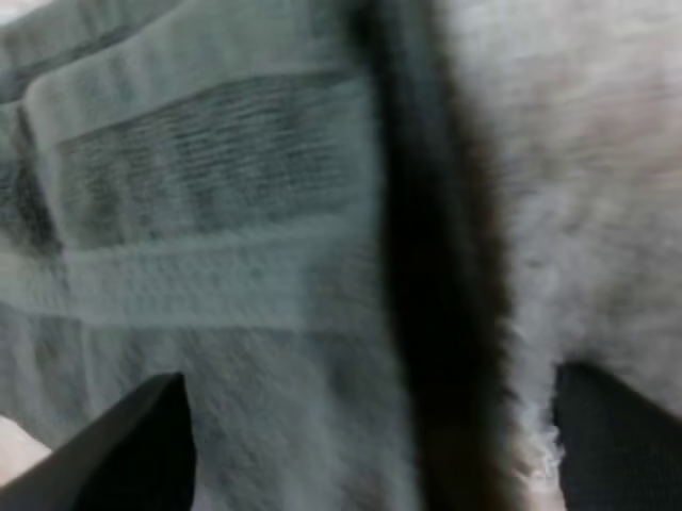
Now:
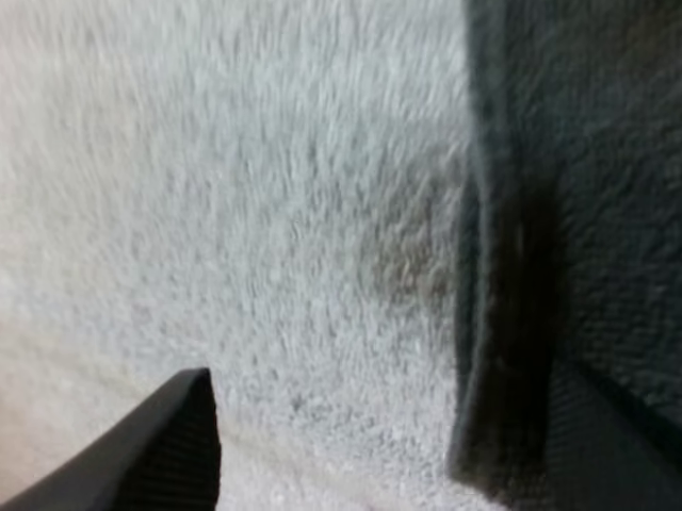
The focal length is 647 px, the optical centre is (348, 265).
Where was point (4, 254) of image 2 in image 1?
out of view
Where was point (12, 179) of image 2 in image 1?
out of view
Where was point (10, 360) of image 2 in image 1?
out of view
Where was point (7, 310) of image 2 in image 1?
out of view
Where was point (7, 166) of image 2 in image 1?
out of view
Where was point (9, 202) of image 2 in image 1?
out of view
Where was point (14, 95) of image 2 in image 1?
out of view
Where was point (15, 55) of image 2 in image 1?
out of view
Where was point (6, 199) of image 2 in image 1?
out of view
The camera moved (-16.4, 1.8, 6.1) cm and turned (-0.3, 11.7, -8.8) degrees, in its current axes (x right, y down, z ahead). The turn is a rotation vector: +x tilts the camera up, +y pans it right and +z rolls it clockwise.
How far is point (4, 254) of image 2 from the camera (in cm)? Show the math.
Same point in image 1: out of view, so can't triangulate
Estimated depth ~ 26.7 cm
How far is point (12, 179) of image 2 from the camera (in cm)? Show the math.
Same point in image 1: out of view, so can't triangulate
Estimated depth ~ 25.0 cm
